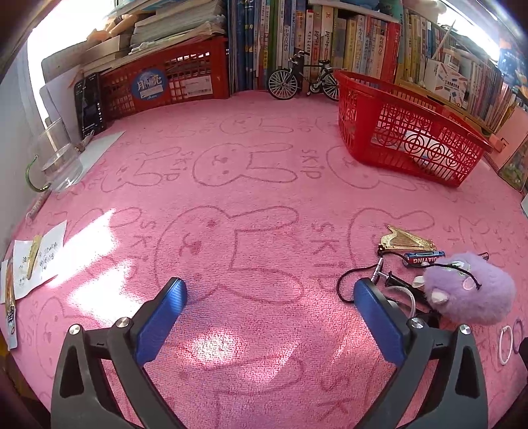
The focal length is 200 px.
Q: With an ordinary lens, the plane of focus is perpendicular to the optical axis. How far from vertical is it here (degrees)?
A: ~49 degrees
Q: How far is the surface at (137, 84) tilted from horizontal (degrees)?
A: ~88 degrees
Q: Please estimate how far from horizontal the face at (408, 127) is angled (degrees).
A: ~80 degrees
